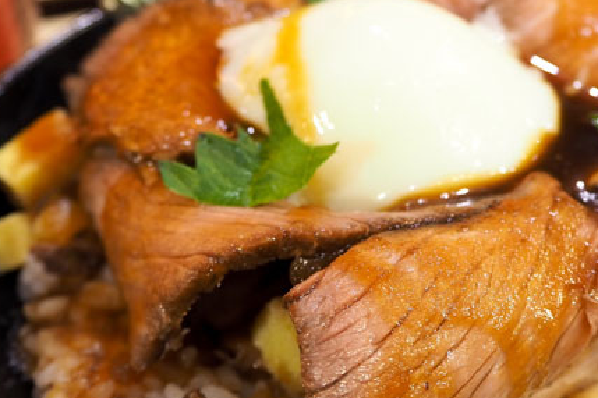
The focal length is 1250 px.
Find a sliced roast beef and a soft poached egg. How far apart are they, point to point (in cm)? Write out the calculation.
Sliced roast beef: pixel (460, 336), depth ≈ 16.4 cm
Soft poached egg: pixel (392, 98), depth ≈ 19.5 cm
Offset across the image ≈ 3.2 cm
Depth offset = 19.5 − 16.4 = 3.1 cm
Straight-line distance = √(offset across the image² + depth offset²) = √(3.2² + 3.1²) = 4.5 cm
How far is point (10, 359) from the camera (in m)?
0.206
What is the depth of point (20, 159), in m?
0.215
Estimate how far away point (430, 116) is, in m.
0.195
